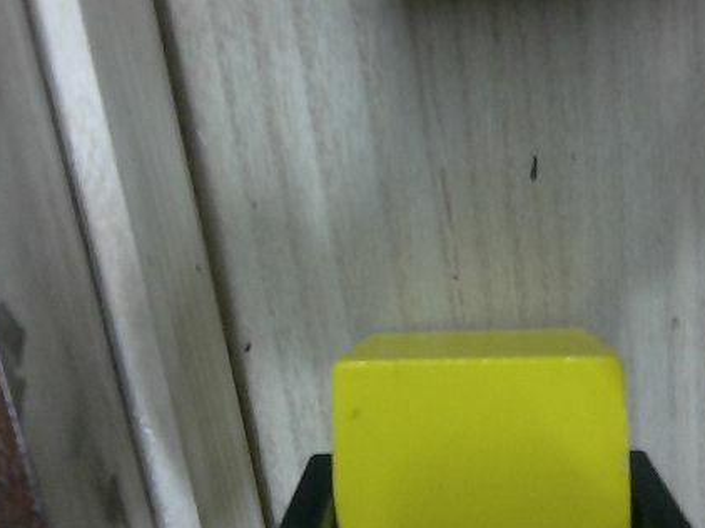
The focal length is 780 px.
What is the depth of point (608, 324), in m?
0.186
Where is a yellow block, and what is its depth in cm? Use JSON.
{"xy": [481, 441], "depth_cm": 13.3}
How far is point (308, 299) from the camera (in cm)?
18.6
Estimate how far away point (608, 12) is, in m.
0.167
